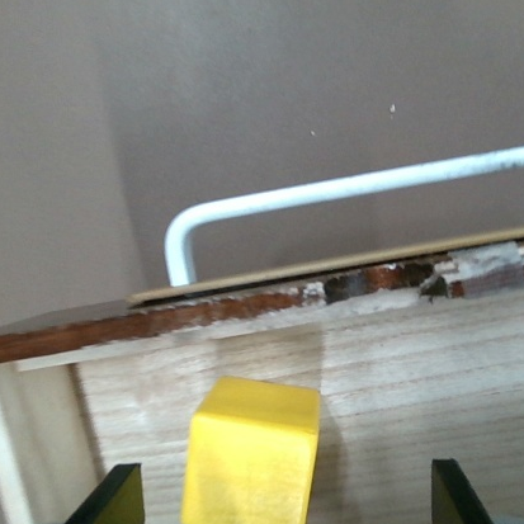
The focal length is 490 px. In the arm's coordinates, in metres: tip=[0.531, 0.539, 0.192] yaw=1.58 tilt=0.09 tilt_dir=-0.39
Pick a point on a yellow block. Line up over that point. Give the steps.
Yellow block: pixel (254, 429)
Spot straight below the gripper: (292, 439)
Gap right in the image ~ -0.014 m
Gap up in the image ~ 0.004 m
Image right, in the arm's axes = (cos(yaw), sin(yaw)) = (cos(1.58), sin(1.58)) = (-0.009, 1.000)
Image up, in the arm's axes = (-sin(yaw), cos(yaw)) = (-1.000, -0.009)
Move = gap right * image right + gap up * image up = -0.014 * (-0.009, 1.000) + 0.004 * (-1.000, -0.009) = (-0.004, -0.014) m
Goal = tip + move = (0.531, 0.539) + (-0.004, -0.014) = (0.527, 0.525) m
Length of the move = sqrt((-0.004)**2 + (-0.014)**2) = 0.015 m
Lined up to begin with (within 0.02 m)? 0.015 < 0.02, so yes
